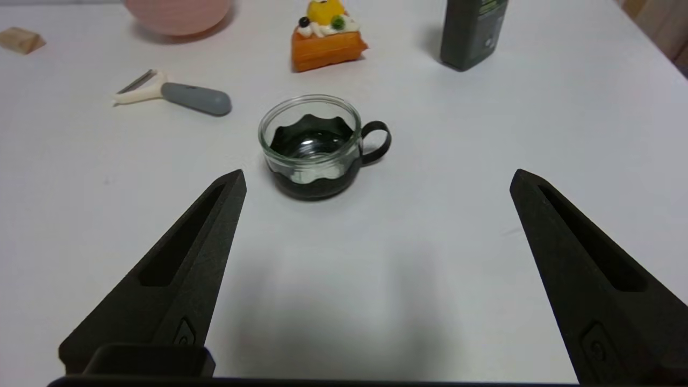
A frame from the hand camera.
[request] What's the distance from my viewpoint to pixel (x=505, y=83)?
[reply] 367 millimeters
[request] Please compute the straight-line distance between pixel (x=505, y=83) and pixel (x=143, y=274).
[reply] 384 millimeters
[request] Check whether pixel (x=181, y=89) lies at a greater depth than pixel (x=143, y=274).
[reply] yes
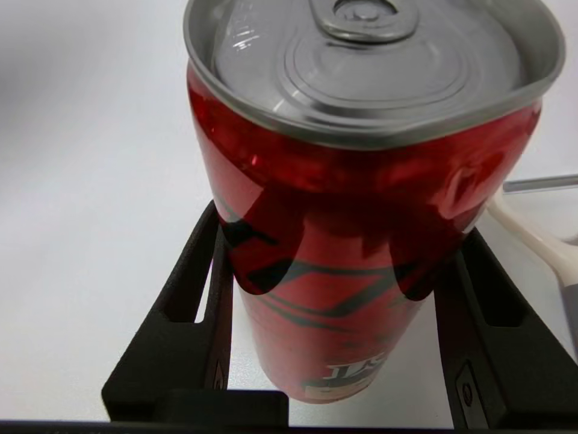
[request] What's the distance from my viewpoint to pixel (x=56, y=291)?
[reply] 211 millimeters
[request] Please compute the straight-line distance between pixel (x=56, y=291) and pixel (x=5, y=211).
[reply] 62 millimeters
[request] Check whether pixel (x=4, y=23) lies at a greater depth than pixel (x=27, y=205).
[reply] yes
